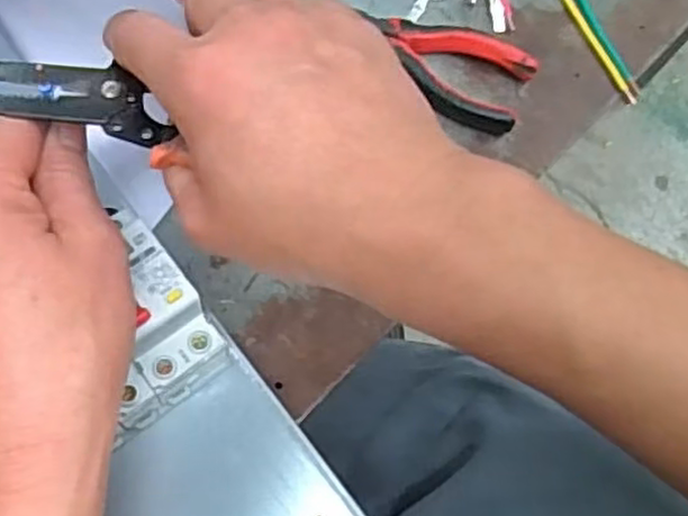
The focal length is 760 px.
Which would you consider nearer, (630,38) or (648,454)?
(648,454)

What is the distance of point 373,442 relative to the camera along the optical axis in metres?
0.408

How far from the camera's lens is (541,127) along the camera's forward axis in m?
0.445

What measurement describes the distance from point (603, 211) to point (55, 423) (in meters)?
1.020

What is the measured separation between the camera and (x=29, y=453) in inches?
8.97

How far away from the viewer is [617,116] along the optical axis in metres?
1.189

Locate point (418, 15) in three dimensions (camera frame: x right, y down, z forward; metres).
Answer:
(0.044, -0.148, 0.463)

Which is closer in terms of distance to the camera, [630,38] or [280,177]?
[280,177]

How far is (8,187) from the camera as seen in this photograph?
24.3cm

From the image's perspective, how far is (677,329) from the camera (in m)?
0.231

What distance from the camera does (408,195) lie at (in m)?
0.237

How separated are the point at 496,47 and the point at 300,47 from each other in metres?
0.227

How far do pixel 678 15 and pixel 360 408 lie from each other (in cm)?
31.1

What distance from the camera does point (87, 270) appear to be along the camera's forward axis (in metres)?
0.246

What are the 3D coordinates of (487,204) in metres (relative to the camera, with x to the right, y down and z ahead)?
(0.044, -0.017, 0.240)

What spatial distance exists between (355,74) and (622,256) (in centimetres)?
10.2

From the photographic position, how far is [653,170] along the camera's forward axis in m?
1.179

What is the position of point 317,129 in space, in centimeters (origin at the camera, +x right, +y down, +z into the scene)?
(-0.9, -4.1, 24.1)

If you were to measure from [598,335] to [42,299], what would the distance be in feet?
0.553

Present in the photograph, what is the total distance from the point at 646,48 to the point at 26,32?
36.5 cm
